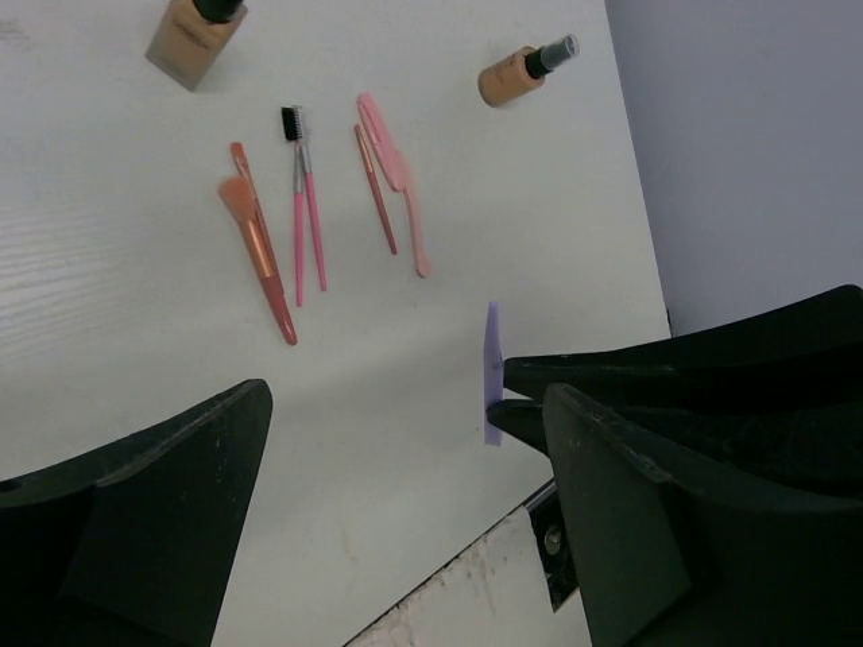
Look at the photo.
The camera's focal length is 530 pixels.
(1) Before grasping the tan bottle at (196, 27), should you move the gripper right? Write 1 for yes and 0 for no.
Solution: 0
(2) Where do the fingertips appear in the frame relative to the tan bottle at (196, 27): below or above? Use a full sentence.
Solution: The fingertips appear below the tan bottle at (196, 27) in the frame.
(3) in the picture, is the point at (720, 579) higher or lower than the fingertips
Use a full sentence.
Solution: The point at (720, 579) is lower in the picture.
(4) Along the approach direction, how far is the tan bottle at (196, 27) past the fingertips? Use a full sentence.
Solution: The forward offset of the tan bottle at (196, 27) from the gripper's fingertips along the approach axis is 21.5 cm.
